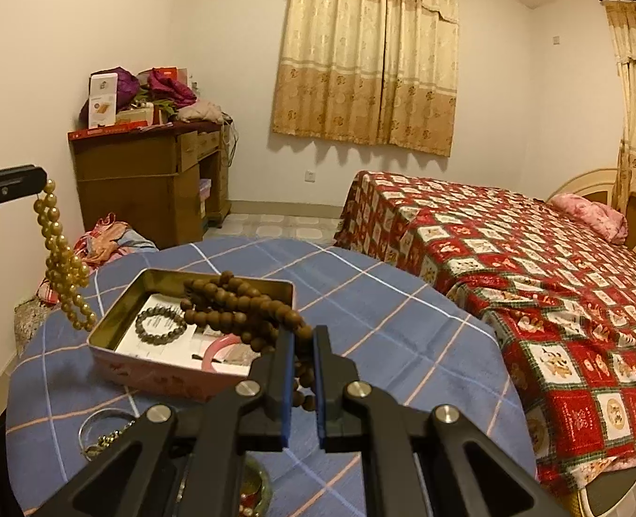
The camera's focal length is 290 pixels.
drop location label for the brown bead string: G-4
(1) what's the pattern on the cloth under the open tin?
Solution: It's blue with a plaid of thin white and orange-tan lines.
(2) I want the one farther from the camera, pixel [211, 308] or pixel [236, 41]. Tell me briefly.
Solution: Pixel [236, 41] is more distant.
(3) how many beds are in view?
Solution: just one
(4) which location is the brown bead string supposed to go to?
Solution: G-4
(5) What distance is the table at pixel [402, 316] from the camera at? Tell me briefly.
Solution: Its depth is about 0.37 meters.
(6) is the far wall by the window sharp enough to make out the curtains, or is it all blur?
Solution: It's sharp enough, the curtains are easy to make out.
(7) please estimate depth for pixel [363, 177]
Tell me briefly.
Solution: It's 1.38 meters away.
